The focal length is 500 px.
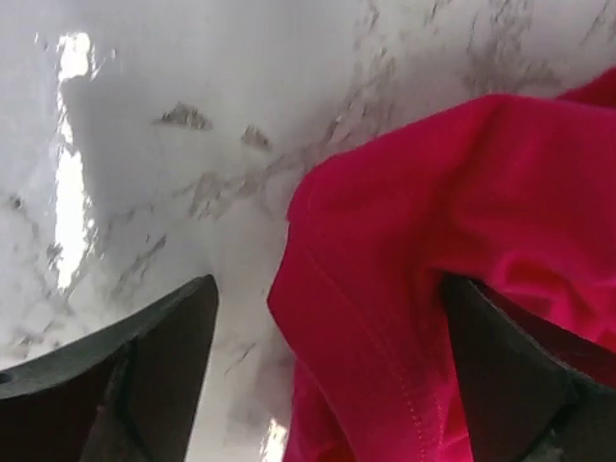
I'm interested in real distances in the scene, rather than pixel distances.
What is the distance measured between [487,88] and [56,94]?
120 mm

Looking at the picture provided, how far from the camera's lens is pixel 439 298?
14.0 centimetres

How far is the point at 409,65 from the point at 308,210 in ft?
0.17

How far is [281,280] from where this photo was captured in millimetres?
133

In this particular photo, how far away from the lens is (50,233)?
13.8cm

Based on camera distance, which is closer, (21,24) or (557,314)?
(21,24)

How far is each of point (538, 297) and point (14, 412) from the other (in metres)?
0.13

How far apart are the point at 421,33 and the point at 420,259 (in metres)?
0.06

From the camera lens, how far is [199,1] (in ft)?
0.41

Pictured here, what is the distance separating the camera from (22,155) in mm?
129

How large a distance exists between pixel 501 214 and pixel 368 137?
0.04 m

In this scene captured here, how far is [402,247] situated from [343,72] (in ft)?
0.17

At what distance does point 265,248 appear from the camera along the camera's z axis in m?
0.15

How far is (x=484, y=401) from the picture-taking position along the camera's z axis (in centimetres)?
11.2

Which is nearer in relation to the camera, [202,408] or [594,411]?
[594,411]

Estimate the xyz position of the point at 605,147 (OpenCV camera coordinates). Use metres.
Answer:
(0.075, -0.021, 0.122)

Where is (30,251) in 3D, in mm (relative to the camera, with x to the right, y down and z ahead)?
(-75, 6, 138)

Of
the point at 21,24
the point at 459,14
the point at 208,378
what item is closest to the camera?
the point at 21,24

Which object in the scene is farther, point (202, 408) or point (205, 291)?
point (202, 408)

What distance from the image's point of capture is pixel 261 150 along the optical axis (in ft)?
0.47

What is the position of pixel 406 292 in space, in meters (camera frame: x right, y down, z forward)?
(0.026, 0.016, 0.132)

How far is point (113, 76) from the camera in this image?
12.7 centimetres

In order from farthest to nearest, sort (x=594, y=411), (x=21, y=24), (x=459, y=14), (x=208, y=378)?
(x=208, y=378) → (x=459, y=14) → (x=21, y=24) → (x=594, y=411)
